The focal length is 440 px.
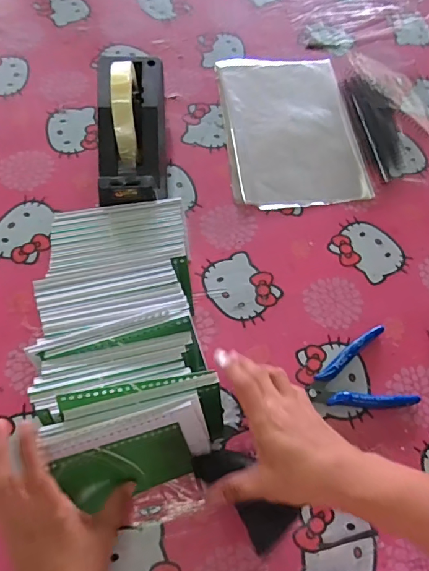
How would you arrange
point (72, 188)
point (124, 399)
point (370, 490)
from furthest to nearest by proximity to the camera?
point (72, 188) > point (124, 399) > point (370, 490)

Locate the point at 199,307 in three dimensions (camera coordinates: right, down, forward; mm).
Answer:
(-17, 24, 494)

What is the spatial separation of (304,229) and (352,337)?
0.144 metres

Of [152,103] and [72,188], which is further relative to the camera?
[72,188]

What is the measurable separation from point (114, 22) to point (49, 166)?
0.287 meters

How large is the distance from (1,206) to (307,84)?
1.472 ft

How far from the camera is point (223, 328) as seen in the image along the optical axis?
0.485 metres

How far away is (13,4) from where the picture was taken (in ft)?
2.275

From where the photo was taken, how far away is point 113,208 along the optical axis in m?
0.462

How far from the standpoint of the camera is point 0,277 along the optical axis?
1.641 feet

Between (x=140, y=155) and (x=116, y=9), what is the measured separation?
365 mm

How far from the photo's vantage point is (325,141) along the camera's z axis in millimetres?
592

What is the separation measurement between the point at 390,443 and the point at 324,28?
0.628 m

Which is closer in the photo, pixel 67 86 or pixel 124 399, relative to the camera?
pixel 124 399

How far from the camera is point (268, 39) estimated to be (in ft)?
2.237

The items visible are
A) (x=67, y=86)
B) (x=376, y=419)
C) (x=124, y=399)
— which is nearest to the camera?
(x=124, y=399)

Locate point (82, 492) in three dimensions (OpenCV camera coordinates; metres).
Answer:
(-0.142, 0.222, 0.487)

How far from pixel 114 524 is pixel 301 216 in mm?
383

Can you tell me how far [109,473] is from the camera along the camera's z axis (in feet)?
1.315

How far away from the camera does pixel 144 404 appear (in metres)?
0.378

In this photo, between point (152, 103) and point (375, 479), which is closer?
point (375, 479)

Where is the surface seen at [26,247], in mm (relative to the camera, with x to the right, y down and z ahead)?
(-217, -45, 517)

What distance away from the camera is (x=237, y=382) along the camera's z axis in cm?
37.9
